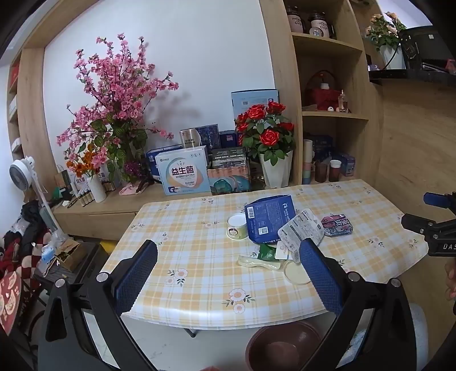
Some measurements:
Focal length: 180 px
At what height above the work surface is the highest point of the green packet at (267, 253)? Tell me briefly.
It reaches 24 mm.

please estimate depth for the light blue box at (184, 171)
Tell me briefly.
Approximately 892 mm.

